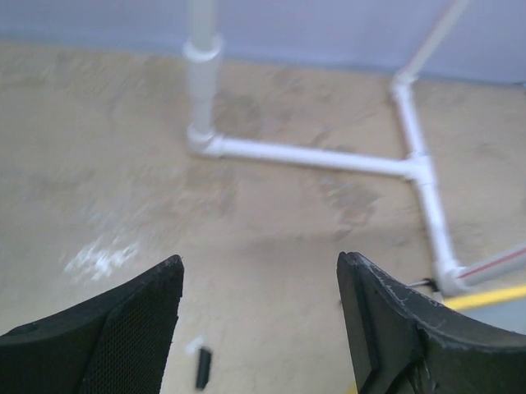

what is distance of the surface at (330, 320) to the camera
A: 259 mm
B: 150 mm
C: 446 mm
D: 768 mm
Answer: C
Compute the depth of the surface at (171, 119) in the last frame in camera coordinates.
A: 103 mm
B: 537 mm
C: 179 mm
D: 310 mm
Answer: B
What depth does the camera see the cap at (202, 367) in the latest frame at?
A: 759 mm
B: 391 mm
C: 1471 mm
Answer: B
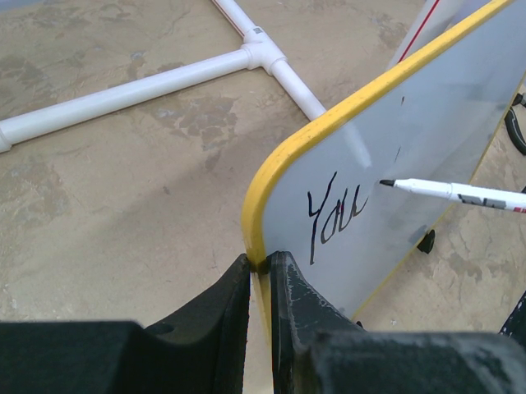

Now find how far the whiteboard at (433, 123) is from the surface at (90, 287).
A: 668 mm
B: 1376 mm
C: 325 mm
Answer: C
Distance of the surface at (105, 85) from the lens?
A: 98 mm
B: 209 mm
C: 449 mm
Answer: C
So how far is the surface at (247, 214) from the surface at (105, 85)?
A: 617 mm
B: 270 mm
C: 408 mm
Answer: C
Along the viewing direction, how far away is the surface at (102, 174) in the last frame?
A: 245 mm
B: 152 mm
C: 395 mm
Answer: C
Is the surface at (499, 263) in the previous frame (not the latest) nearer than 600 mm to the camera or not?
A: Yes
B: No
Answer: A
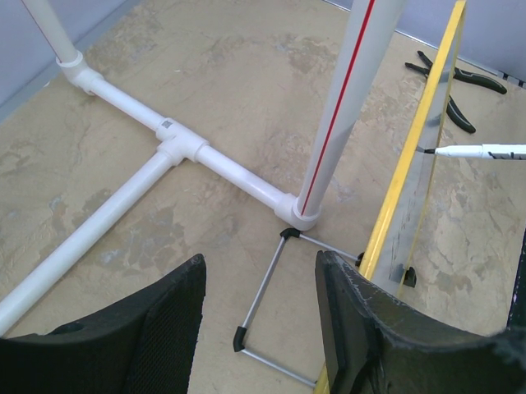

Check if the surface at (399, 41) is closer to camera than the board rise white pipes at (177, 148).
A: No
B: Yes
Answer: A
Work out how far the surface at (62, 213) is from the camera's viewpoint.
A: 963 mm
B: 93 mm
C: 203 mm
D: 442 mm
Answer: D
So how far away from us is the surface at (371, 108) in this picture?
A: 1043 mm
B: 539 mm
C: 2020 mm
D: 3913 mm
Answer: B
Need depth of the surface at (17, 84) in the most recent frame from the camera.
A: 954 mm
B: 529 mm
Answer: B
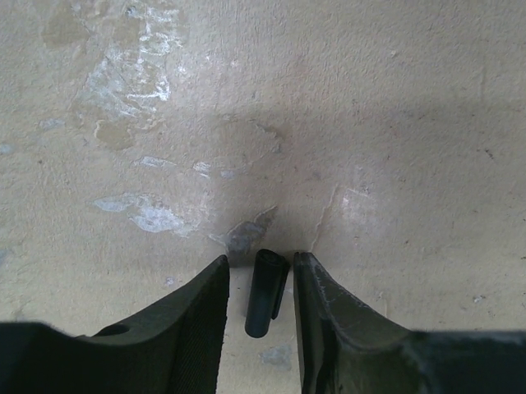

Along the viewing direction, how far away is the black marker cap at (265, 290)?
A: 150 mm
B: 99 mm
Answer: A
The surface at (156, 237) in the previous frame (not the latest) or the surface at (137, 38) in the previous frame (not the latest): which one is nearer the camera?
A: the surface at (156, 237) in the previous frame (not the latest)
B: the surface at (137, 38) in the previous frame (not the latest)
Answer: A
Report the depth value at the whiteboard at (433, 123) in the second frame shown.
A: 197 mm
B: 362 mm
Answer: A
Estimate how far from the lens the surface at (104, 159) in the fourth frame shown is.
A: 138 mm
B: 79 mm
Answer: A
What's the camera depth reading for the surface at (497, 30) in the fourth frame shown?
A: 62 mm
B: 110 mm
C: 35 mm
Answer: B
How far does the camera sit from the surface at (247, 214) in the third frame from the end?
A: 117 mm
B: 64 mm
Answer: A
